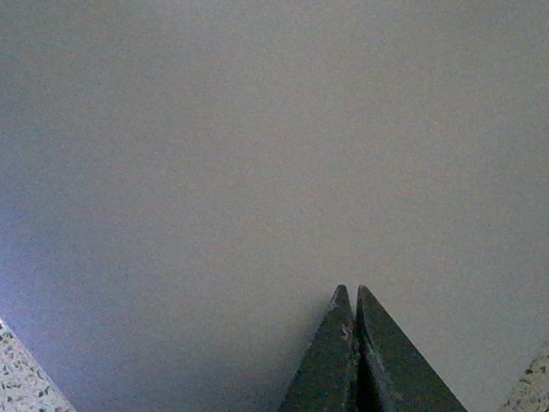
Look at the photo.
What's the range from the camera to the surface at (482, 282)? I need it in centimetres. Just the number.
14.2

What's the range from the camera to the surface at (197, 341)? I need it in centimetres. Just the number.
11.3

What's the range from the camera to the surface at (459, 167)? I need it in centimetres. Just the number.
12.8

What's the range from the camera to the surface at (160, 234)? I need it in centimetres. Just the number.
11.6

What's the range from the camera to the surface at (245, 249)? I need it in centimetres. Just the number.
11.3

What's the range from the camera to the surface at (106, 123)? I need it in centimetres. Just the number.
12.3

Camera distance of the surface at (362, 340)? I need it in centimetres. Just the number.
8.3

